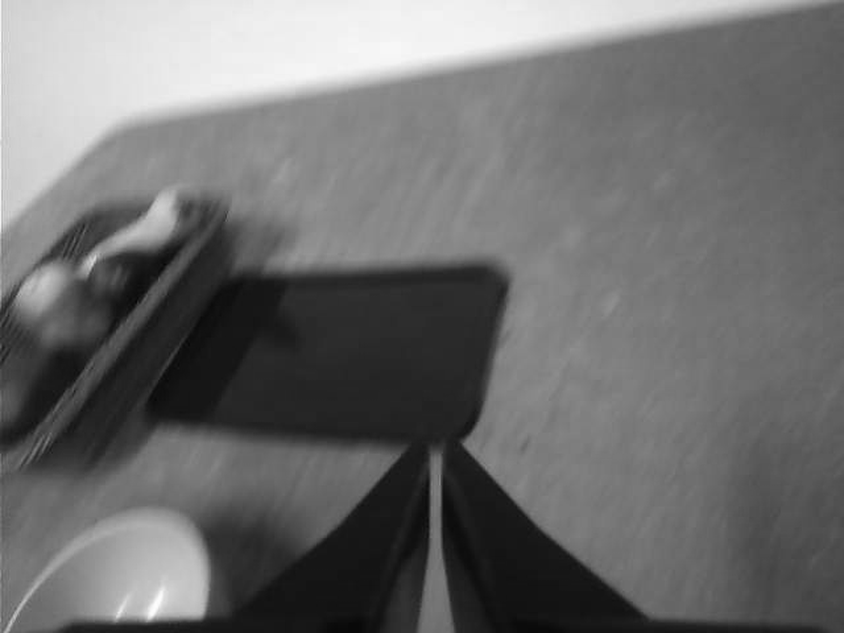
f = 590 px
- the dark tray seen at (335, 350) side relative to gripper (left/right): Left.
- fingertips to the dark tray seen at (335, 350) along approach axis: 299 mm.
